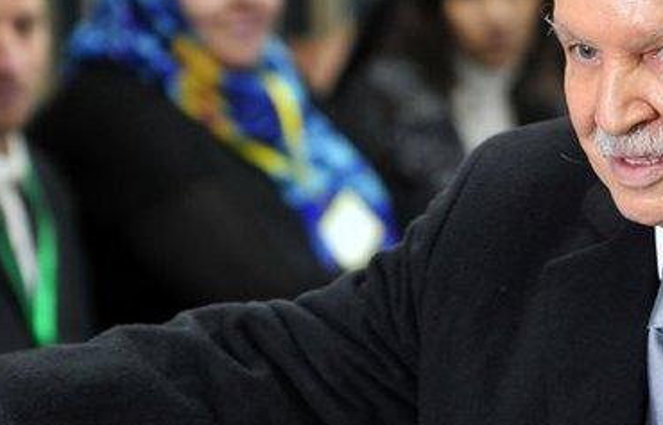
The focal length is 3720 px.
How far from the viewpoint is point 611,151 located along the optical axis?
3274mm

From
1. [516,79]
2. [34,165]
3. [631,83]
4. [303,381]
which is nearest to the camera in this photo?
[631,83]

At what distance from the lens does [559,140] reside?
3814 millimetres

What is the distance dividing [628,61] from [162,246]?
12.7ft

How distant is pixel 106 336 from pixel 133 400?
123mm

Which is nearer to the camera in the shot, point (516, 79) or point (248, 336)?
point (248, 336)

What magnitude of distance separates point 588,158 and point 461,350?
0.29 metres

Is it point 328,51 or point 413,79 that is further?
point 328,51

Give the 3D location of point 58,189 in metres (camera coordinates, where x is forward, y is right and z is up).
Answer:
(7.02, -0.52, 0.04)

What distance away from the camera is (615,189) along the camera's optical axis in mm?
3307

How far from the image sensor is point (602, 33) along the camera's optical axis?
10.5ft

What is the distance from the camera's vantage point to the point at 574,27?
3.27 metres

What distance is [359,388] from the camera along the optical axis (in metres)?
3.86

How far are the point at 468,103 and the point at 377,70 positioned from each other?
9.5 inches

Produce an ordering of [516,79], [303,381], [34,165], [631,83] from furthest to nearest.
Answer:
[516,79] > [34,165] > [303,381] > [631,83]

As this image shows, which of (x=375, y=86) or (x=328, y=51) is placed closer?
(x=375, y=86)

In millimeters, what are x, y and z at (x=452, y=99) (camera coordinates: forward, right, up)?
(8157, 265, 248)

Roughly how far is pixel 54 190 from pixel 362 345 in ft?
10.3

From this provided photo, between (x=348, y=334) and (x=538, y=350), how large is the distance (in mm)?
312

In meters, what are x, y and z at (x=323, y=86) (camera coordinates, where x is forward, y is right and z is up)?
(9.72, -0.02, 0.33)

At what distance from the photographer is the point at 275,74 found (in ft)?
25.9

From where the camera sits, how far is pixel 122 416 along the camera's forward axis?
3.77 metres

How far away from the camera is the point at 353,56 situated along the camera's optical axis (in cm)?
871
